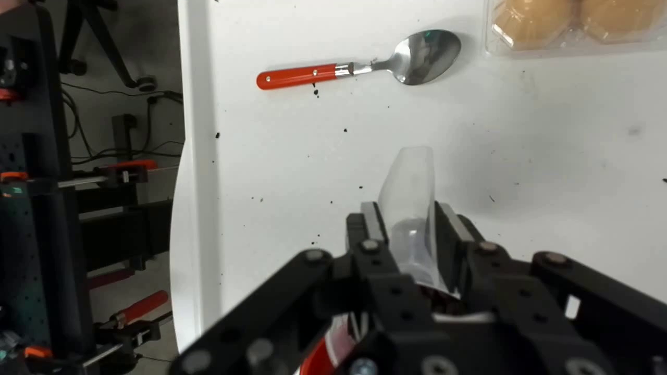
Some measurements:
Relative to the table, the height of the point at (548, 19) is five centimetres.
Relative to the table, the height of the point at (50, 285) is eight centimetres.
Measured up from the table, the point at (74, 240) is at six centimetres.
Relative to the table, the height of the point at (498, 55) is zero centimetres.
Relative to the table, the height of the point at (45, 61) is six centimetres.
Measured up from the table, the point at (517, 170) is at zero centimetres.
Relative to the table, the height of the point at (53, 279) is eight centimetres.
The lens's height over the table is thirty-two centimetres.
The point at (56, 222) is seven centimetres above the table.
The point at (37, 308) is nine centimetres above the table.
